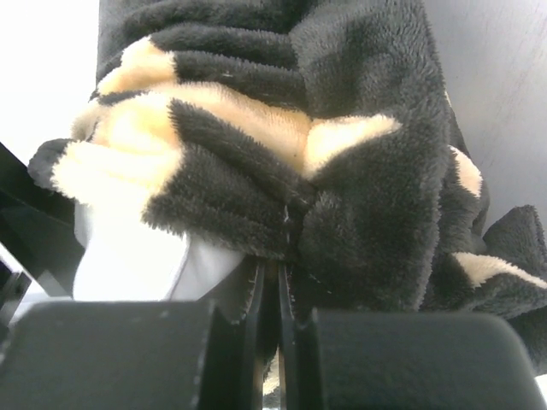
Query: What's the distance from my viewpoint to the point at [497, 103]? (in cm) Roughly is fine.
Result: 20 centimetres
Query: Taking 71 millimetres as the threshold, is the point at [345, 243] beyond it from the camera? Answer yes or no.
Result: Yes
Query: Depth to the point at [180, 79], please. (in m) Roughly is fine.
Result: 0.14 metres
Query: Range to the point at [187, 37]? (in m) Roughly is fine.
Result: 0.15 metres
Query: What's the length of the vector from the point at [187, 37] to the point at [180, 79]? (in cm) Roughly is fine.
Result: 2 centimetres
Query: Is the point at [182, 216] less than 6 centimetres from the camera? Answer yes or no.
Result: No
